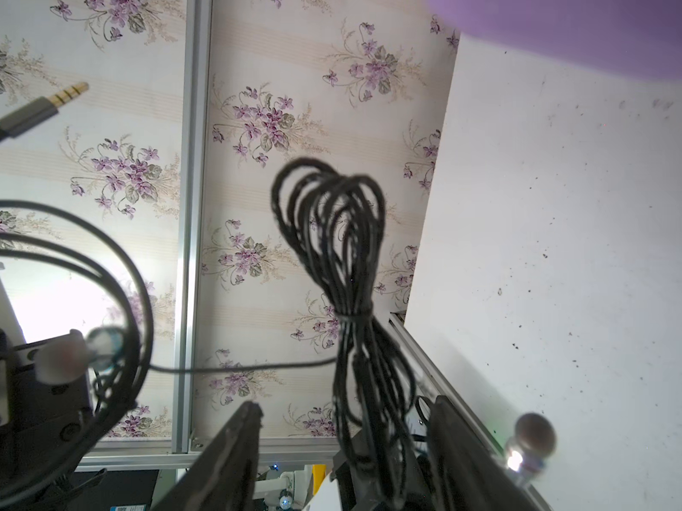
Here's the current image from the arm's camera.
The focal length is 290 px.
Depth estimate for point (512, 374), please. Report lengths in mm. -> approx. 280 mm
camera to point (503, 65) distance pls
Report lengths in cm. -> approx. 33.5 cm
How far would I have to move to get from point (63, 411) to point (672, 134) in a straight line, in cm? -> approx. 37.2 cm
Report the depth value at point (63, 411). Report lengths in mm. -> approx. 138 mm
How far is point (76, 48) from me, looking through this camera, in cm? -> approx. 41.3 cm
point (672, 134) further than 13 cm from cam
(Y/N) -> Y
